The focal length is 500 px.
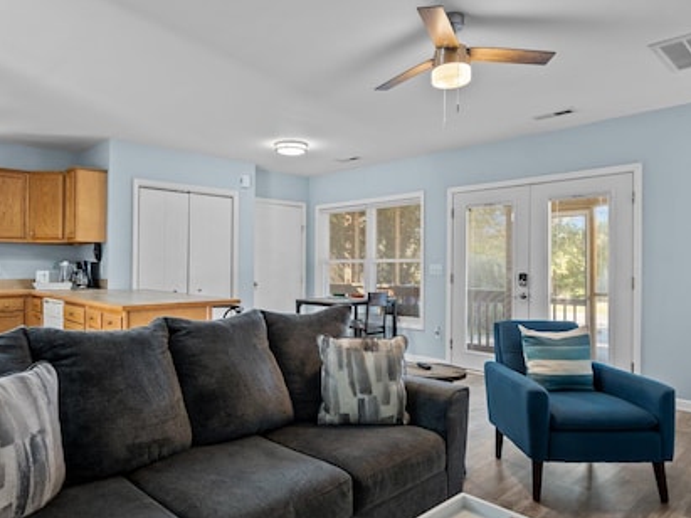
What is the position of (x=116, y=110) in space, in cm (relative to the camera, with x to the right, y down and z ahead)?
(-204, -132, 432)

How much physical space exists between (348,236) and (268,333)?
4974mm

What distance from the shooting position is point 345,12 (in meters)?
2.71

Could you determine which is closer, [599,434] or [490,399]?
[599,434]

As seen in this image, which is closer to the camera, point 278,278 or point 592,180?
point 592,180

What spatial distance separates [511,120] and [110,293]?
4083 millimetres

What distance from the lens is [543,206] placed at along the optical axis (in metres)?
5.21

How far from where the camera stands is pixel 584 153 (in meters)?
4.97

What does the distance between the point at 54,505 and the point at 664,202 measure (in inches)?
192

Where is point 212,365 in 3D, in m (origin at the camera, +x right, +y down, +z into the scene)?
(-0.56, 0.45, 2.07)

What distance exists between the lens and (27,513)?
1.34 metres

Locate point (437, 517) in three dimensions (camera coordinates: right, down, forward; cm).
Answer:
(29, 82, 160)

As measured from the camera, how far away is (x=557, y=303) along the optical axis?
5085 millimetres

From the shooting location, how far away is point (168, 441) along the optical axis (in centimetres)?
182

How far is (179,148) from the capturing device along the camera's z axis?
582 centimetres

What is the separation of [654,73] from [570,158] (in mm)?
1426

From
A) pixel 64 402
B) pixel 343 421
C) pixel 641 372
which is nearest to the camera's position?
pixel 64 402

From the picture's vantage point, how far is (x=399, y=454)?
2.03 metres

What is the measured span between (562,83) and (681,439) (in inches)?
105

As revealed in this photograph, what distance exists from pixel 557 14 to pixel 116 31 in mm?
2478

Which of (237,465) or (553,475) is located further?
(553,475)

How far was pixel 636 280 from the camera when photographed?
464 centimetres

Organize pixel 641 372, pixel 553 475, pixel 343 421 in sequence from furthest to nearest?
pixel 641 372 → pixel 553 475 → pixel 343 421
